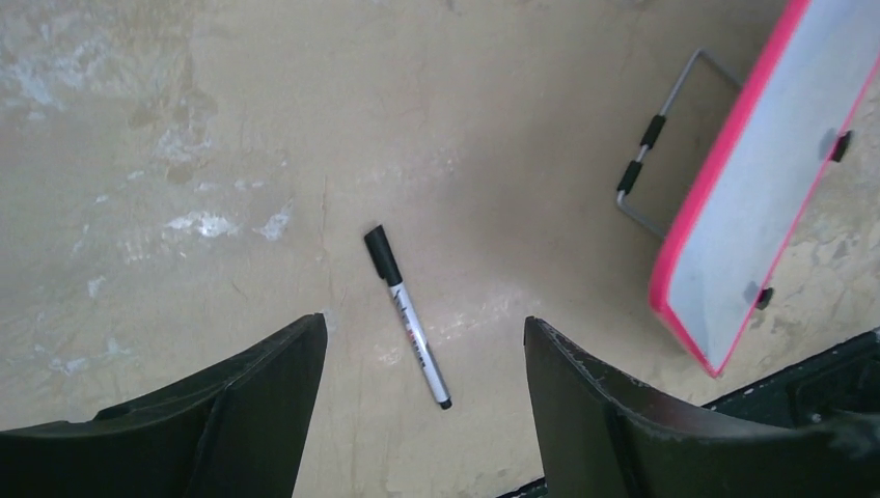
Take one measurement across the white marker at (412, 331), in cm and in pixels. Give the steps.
Physical size ≈ 13.9 cm
Opposite edges: (372, 230), (443, 408)
Size in pixels = √((443 − 372)² + (408 − 230)²) = 192 px
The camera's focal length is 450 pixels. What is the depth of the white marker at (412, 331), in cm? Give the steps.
Distance from the camera = focal length × physical size / size in pixels = 450 × 13.9 / 192 = 32.6 cm
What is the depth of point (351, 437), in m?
0.31
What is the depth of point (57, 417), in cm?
26.1
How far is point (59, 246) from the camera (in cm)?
25.3
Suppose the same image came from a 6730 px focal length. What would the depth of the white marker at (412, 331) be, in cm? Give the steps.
Distance from the camera = focal length × physical size / size in pixels = 6730 × 13.9 / 192 = 487.2 cm
